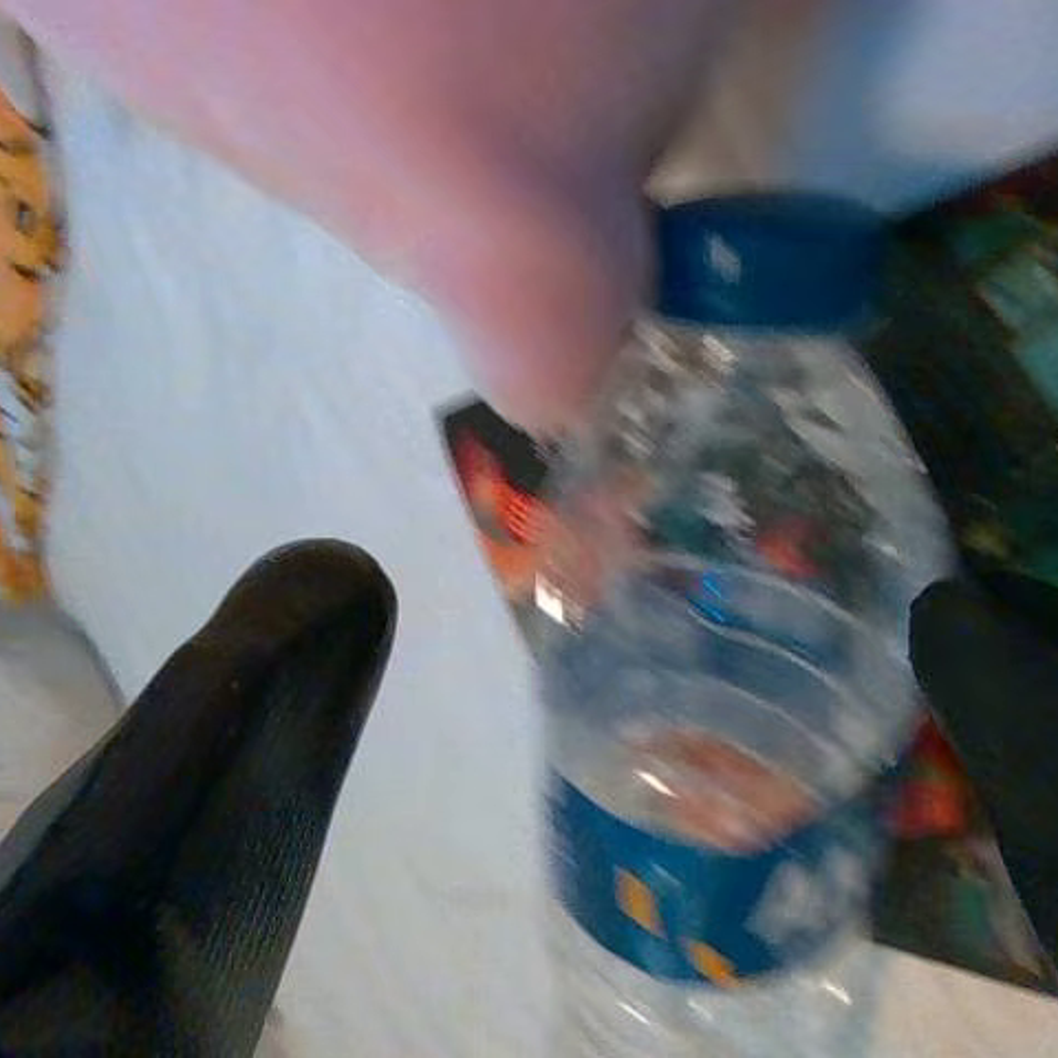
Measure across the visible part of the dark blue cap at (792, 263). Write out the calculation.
Physical size ≈ 2.5 cm
Opposite edges: (660, 263), (876, 263)
Size in the image = 876 − 660 = 216 px
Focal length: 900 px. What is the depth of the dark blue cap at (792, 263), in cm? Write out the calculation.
Distance = focal length × physical size / size in the image = 900 × 2.5 / 216 = 10.4 cm
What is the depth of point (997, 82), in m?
0.111
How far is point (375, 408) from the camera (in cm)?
28.0
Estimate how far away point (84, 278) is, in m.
0.483
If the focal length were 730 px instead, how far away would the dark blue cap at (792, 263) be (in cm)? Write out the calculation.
Distance = focal length × physical size / size in the image = 730 × 2.5 / 216 = 8.4 cm
